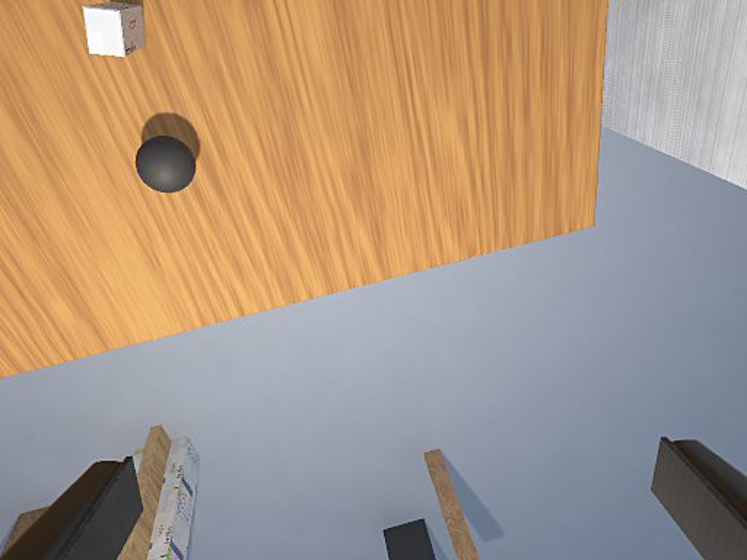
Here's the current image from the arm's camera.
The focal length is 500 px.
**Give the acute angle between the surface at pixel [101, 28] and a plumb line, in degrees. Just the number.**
90

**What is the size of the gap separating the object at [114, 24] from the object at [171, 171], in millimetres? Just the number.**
55

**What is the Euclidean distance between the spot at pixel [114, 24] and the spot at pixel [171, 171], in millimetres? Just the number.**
93

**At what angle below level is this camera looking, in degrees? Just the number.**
57

